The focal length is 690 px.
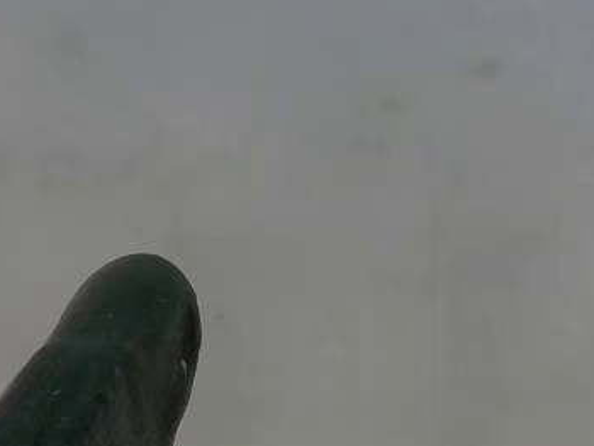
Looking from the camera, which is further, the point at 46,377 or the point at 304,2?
the point at 304,2

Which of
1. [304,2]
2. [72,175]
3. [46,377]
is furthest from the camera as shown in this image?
[72,175]

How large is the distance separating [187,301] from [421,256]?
0.566 m

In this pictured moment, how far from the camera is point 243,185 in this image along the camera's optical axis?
60.1 cm

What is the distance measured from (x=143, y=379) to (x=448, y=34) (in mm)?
495

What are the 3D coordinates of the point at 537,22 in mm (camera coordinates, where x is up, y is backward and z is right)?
(152, -525, 183)

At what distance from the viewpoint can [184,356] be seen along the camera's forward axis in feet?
0.317

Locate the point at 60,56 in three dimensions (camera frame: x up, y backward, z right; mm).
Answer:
(120, -535, -171)

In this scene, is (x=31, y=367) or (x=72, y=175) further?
(x=72, y=175)

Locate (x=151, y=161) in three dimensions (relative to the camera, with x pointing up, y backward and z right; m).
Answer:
(0.049, -0.587, -0.117)

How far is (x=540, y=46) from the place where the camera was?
0.536 meters

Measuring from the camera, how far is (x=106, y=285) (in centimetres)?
9.5

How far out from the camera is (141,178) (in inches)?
23.41

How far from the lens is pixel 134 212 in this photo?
614mm

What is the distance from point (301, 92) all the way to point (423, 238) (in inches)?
7.21

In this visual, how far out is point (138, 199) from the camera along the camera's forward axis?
23.87 inches

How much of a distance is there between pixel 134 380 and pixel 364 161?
0.524 meters

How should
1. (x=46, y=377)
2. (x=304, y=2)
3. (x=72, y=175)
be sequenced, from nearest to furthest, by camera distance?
(x=46, y=377) < (x=304, y=2) < (x=72, y=175)

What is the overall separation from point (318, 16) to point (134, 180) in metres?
0.205

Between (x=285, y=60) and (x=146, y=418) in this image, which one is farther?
(x=285, y=60)

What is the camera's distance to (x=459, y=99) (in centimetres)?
56.0

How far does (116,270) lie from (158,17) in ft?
1.477

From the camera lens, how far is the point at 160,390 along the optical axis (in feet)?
0.282
